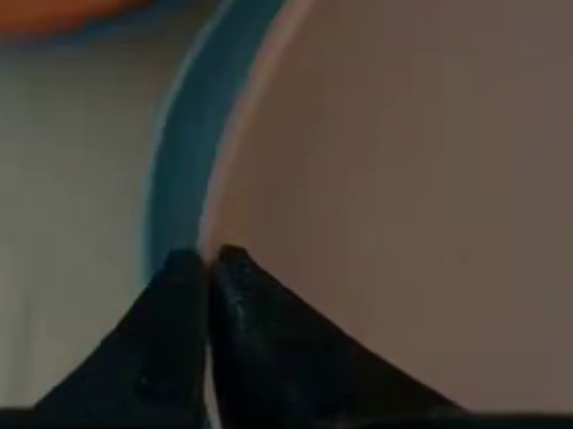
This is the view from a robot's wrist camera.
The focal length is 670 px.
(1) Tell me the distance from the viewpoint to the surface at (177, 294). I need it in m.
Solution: 0.086 m
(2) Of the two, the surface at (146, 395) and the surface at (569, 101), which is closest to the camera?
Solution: the surface at (146, 395)
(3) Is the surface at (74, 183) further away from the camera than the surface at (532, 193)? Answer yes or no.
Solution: yes
